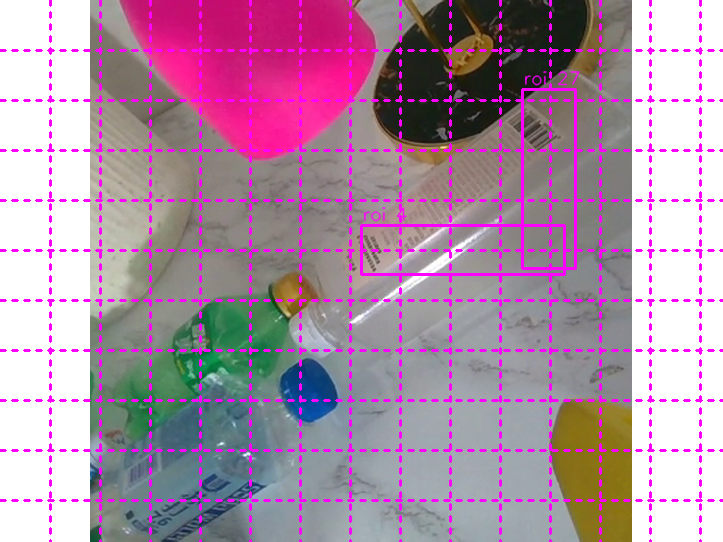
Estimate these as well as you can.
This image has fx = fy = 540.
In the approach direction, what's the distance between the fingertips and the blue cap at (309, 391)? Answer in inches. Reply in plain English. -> 6.1 inches or so.
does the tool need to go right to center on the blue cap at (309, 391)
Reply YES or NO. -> YES
